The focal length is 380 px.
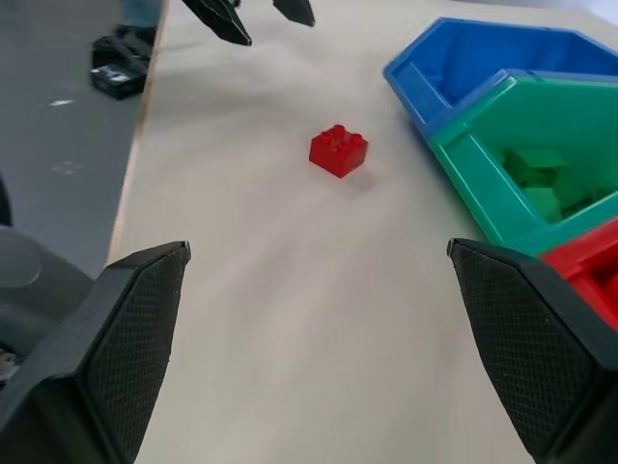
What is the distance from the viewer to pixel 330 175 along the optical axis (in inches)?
11.30

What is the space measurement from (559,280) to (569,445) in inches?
1.07

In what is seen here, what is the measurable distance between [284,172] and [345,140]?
0.166 ft

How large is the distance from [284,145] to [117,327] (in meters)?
0.26

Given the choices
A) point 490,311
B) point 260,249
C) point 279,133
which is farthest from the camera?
point 279,133

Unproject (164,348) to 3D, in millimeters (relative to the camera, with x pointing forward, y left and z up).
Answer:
(83, 30, -25)

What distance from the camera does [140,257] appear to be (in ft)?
0.27

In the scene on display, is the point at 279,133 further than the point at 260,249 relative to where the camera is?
Yes

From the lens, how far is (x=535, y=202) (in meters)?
0.22

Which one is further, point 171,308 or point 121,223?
point 121,223

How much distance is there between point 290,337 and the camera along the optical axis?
0.19 metres

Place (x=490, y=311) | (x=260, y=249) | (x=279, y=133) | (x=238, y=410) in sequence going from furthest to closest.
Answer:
(x=279, y=133)
(x=260, y=249)
(x=238, y=410)
(x=490, y=311)

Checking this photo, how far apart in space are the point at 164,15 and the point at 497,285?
0.48 metres

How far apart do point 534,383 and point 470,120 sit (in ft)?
0.73

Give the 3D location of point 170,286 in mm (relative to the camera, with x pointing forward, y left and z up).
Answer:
(88, 31, -13)

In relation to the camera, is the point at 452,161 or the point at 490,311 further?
the point at 452,161

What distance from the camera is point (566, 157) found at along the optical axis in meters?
0.28

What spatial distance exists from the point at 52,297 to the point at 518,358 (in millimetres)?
397

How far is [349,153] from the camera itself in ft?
0.88

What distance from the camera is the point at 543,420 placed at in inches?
2.57

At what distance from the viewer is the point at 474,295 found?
90 millimetres

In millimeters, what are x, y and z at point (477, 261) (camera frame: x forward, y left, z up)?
(88, -40, -7)

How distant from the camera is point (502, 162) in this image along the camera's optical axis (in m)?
0.27
